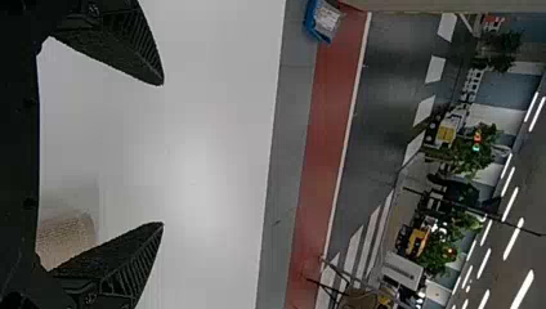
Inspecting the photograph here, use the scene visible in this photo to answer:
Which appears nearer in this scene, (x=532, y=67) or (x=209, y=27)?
(x=209, y=27)

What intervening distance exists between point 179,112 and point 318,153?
7.751ft

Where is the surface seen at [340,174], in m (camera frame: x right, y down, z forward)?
(0.790, 0.248, 3.273)

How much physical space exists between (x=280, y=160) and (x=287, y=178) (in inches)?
9.27

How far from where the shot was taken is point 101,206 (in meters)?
0.301

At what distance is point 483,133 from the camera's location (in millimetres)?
8326

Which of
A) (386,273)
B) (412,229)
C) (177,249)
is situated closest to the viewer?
(177,249)

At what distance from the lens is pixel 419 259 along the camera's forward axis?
26.919 feet

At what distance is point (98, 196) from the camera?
295 millimetres

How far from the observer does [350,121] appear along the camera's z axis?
120.64 inches

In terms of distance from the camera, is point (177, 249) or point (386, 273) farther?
point (386, 273)

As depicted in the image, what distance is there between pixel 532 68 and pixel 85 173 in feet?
47.975

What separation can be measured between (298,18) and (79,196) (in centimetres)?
179.5

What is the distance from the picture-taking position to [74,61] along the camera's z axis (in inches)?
9.58

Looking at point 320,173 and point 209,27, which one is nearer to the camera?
point 209,27

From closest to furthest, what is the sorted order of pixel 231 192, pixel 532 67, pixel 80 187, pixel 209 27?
pixel 80 187, pixel 209 27, pixel 231 192, pixel 532 67

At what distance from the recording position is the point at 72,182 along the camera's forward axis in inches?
10.66

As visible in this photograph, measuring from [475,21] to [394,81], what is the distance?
299.54 inches

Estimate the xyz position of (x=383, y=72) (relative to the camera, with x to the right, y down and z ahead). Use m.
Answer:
(1.376, -1.009, 3.476)

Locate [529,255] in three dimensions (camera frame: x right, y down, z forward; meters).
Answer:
(5.014, 2.000, 5.403)

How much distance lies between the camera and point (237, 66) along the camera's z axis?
0.393 m

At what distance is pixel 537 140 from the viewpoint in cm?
815.7

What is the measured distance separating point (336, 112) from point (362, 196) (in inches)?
82.38
